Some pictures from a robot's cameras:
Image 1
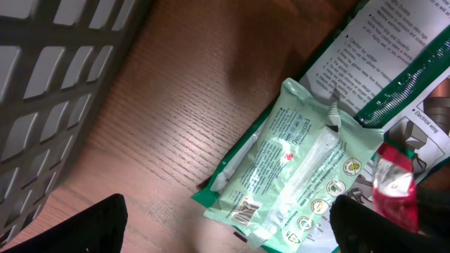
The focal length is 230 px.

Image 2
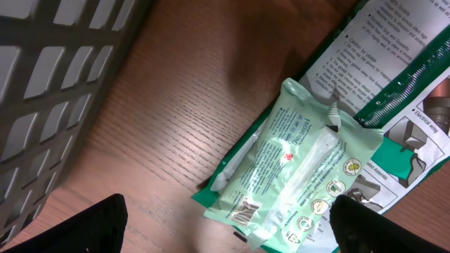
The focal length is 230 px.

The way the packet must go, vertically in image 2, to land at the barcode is down.
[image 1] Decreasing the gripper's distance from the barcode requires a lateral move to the right.
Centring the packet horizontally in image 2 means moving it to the left.
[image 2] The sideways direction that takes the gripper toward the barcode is right.
